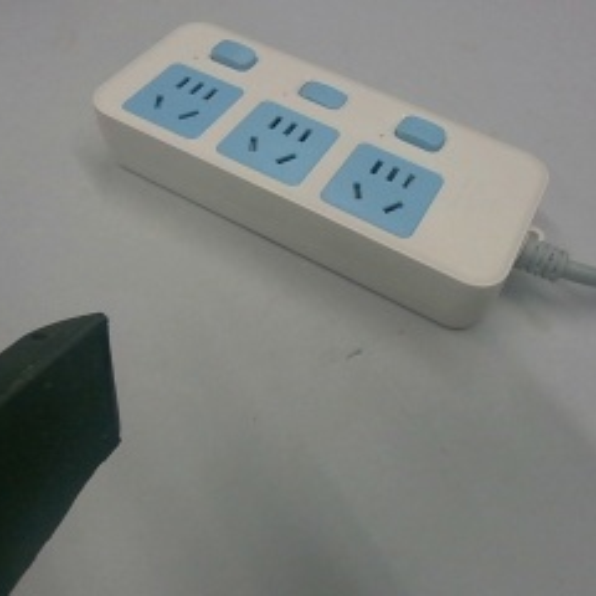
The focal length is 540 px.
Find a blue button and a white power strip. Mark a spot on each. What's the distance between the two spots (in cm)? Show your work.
Blue button: pixel (418, 130), depth ≈ 20.0 cm
White power strip: pixel (398, 197), depth ≈ 18.4 cm
Gap in the image plane ≈ 3.0 cm
Depth gap = 20.0 - 18.4 = 1.6 cm
Distance = sqrt(gap in the image plane^2 + depth gap^2) = sqrt(3.0^2 + 1.6^2) = 3.4 cm
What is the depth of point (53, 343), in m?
0.077
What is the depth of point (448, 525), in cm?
15.6
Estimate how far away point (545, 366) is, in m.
0.186
